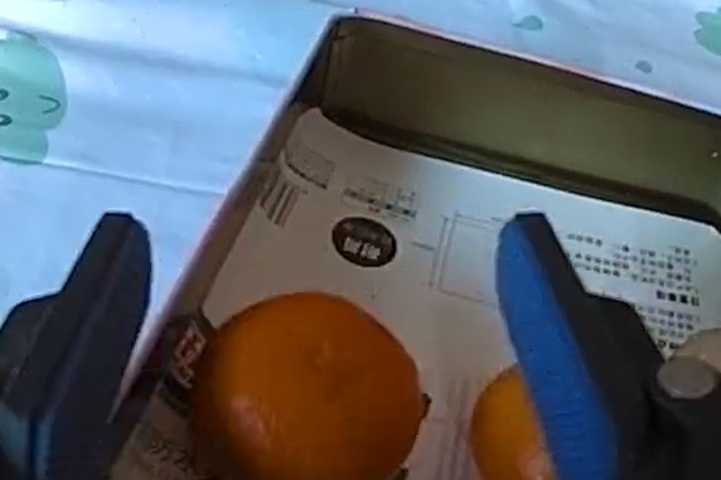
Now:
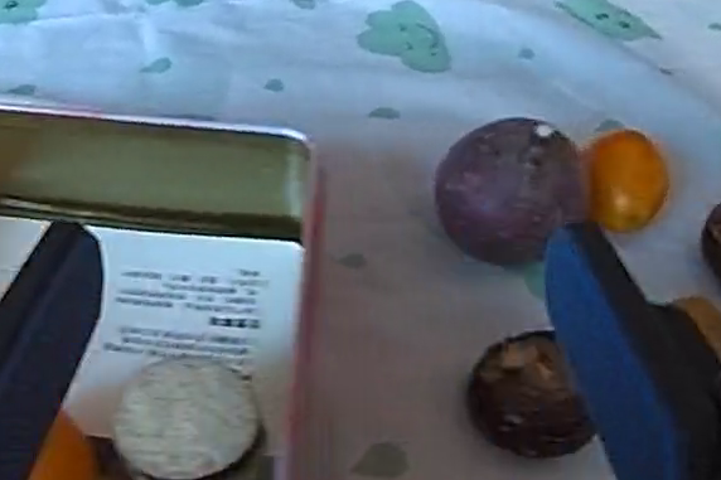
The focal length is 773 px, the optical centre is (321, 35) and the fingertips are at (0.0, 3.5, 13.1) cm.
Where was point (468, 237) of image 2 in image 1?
out of view
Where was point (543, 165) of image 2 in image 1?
out of view
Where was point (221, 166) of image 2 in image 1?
[679, 143]
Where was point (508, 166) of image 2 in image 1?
out of view
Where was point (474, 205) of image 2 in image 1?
out of view
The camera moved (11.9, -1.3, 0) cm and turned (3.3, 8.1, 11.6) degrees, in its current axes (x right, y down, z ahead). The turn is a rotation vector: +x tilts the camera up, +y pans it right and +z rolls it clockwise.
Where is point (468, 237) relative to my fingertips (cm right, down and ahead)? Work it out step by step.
Match in image 1: out of view, so can't triangulate
Depth ≈ 23.3 cm
Right of the camera ≈ 4.6 cm
Down from the camera ≈ 6.3 cm
From the fingertips = (right, down, depth) - fingertips = (4.6, 6.3, 23.3) - (0.0, 3.5, 13.1) = (4.6, 2.8, 10.2) cm
Between the fingers? no
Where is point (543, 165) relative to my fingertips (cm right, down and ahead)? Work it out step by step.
Match in image 1: out of view, so can't triangulate
Depth ≈ 22.7 cm
Right of the camera ≈ 6.8 cm
Down from the camera ≈ 4.0 cm
From the fingertips = (right, down, depth) - fingertips = (6.8, 4.0, 22.7) - (0.0, 3.5, 13.1) = (6.8, 0.5, 9.6) cm
Between the fingers? no
